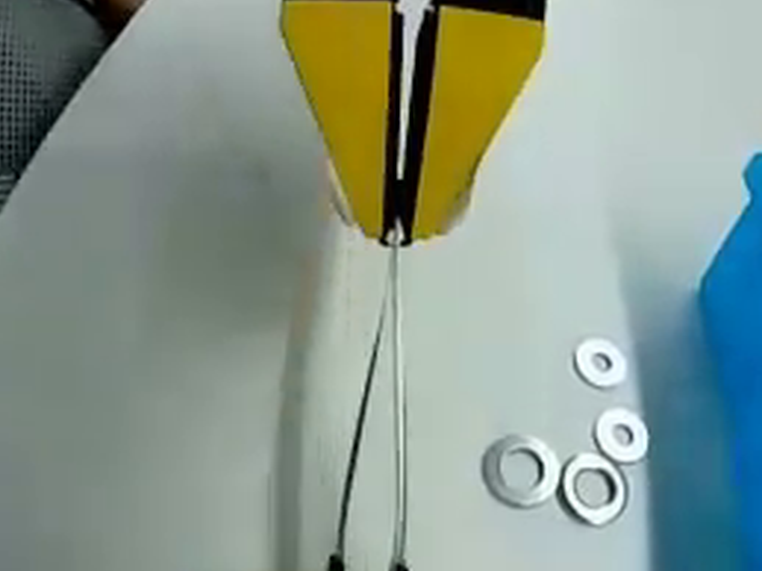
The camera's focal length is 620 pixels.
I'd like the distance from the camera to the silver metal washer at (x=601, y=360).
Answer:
The depth of the silver metal washer at (x=601, y=360) is 171 mm.
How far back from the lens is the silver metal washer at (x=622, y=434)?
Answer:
The silver metal washer at (x=622, y=434) is at a depth of 156 mm.
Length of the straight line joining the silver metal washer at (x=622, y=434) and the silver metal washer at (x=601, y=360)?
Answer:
Measured point to point, the silver metal washer at (x=622, y=434) and the silver metal washer at (x=601, y=360) are 24 mm apart.
